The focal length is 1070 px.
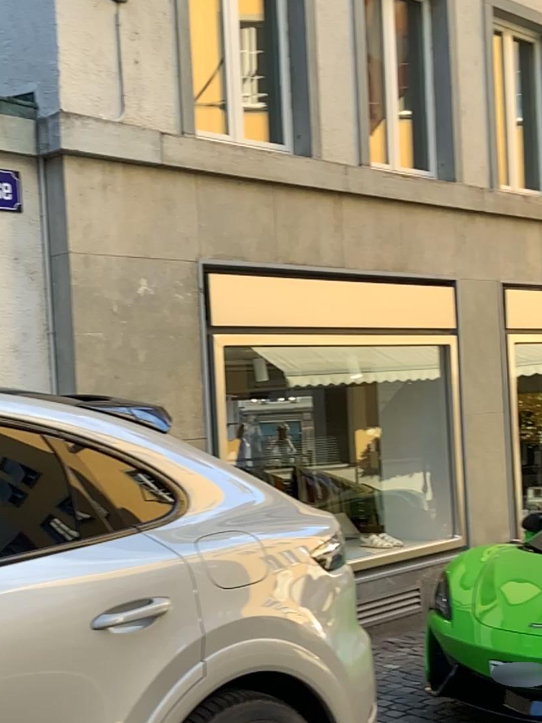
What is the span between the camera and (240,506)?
299 centimetres

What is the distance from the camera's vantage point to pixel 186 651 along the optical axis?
2561 mm

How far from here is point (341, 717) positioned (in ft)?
9.88

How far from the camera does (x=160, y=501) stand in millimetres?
2837

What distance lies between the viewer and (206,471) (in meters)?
3.02

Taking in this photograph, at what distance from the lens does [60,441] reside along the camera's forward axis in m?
2.73

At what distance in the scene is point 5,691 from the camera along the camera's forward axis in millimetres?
2194

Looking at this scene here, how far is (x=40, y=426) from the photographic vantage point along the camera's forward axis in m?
2.68
